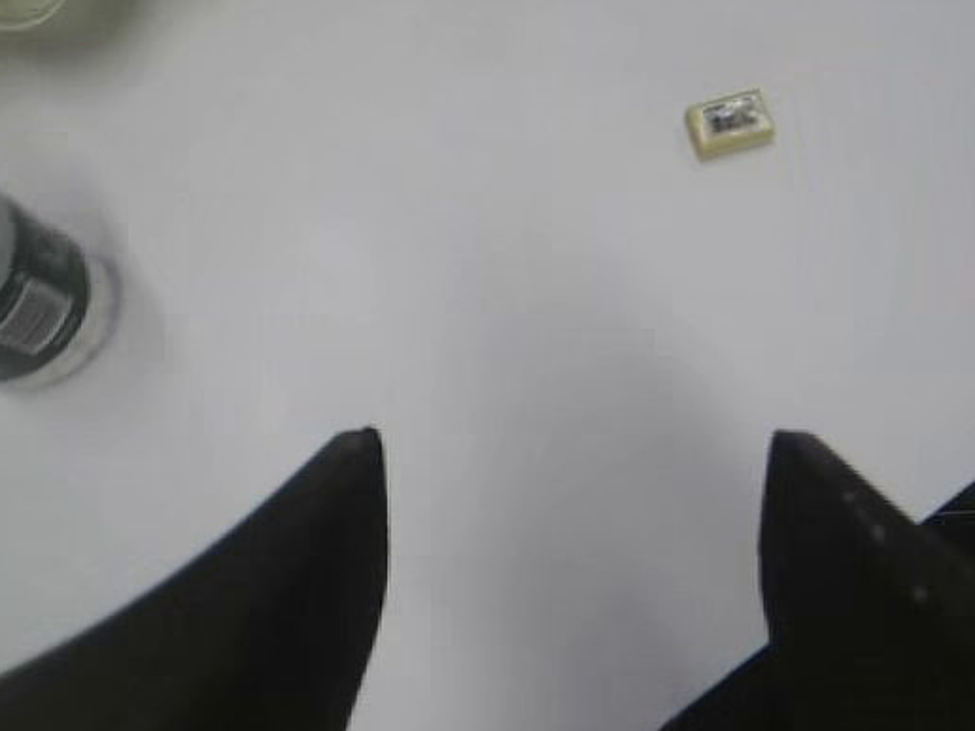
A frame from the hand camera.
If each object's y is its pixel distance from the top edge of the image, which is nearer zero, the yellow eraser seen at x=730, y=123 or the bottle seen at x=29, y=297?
The yellow eraser
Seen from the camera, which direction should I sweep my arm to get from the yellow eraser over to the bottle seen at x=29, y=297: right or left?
Left
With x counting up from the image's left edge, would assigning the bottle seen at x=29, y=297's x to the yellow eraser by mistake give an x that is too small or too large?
Too small
